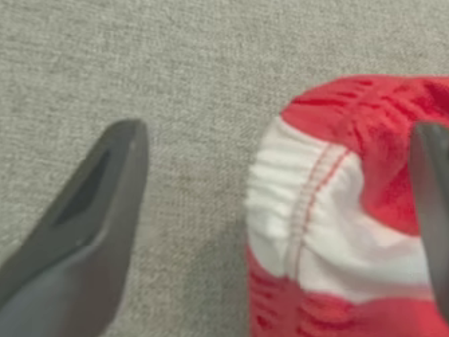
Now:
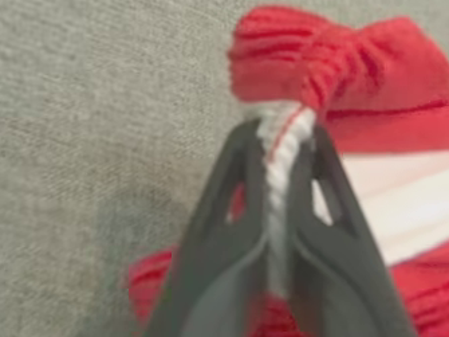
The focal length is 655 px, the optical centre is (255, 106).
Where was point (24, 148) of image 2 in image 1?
[191, 23]
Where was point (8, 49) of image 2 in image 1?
out of view
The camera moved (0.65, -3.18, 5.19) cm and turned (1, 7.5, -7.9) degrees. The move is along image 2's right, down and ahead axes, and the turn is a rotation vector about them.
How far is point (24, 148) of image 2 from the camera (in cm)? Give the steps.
In image 1: (191, 23)
Lens distortion: small
Without the rotation = (191, 23) rotated by (-1, -7.5, 7.9) degrees = (115, 19)
Disparity in y = 19 - 148 = -129 px
Pixels from centre = 19 - 106 = -87 px
Depth = (focal length * move down - pixels from centre * move ahead) / disparity = (655 * (-3.18) - (-87) * 5.19) / (-129) = (-2082.9 - (-451.53)) / (-129) = -1631.37 / (-129) = 12.6 cm
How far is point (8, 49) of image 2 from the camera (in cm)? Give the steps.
In image 1: out of view, so can't triangulate
Depth by eye ≈ 13.9 cm
